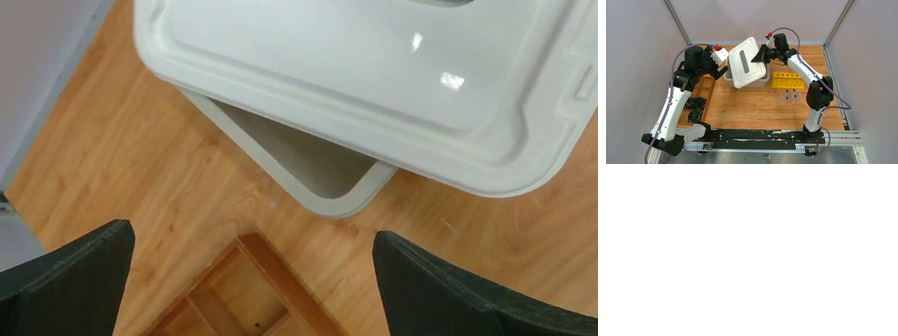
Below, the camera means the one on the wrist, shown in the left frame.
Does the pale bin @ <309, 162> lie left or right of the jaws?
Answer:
Right
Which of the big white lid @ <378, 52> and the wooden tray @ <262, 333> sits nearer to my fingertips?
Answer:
The big white lid
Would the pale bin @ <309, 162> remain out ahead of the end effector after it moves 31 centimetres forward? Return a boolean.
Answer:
False
